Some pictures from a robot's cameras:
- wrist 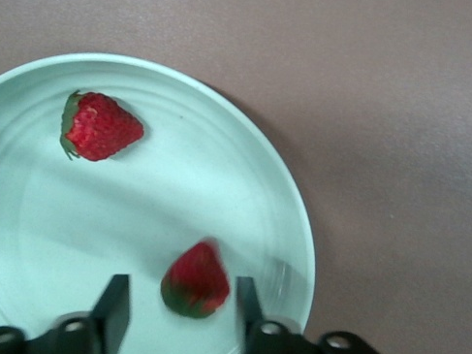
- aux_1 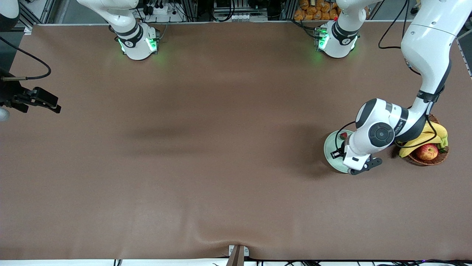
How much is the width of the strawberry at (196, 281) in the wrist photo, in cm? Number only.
3.5
